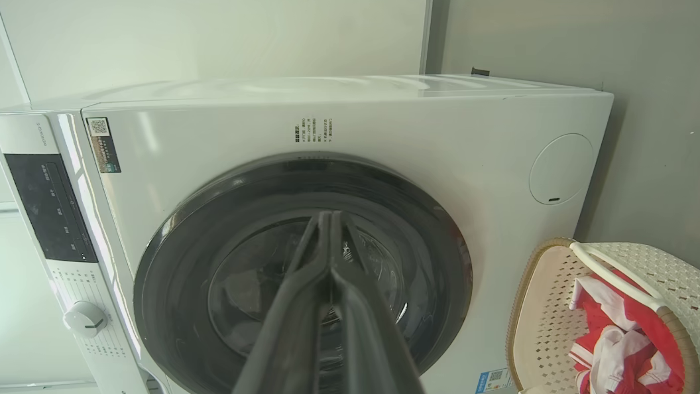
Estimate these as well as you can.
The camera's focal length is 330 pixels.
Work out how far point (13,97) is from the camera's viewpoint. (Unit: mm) Around 847 mm
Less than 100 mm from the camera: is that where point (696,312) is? No
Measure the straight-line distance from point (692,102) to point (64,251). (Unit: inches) Around 33.4 in
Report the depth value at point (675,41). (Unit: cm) Around 40.8 cm
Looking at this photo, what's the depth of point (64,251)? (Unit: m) Around 0.455 m
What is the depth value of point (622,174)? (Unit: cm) Around 48.5 cm
